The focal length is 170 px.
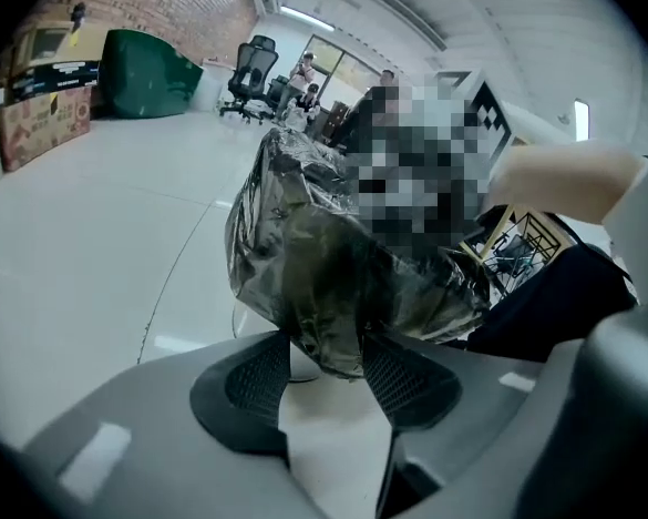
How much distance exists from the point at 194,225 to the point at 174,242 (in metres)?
0.078

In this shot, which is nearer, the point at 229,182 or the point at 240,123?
the point at 229,182

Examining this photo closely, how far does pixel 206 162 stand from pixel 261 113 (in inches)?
147.80

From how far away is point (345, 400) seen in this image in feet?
0.884

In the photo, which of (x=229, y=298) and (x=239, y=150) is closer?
(x=229, y=298)

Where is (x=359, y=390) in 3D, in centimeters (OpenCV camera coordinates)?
(7.2, 27.0, 29.1)

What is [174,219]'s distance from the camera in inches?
14.02

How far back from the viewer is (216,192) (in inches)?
20.20

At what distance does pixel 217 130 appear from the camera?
3.450ft

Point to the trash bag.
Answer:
(326, 344)

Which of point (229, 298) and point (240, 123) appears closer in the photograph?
point (229, 298)

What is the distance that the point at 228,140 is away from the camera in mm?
962

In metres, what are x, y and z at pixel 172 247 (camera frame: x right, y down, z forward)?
(-0.351, -0.023, 0.308)

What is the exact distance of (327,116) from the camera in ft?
9.987

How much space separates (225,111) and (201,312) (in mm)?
2751

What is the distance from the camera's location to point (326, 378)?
0.952 feet

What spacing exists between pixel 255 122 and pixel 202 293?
291.9 centimetres

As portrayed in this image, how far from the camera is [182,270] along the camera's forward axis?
0.960 feet
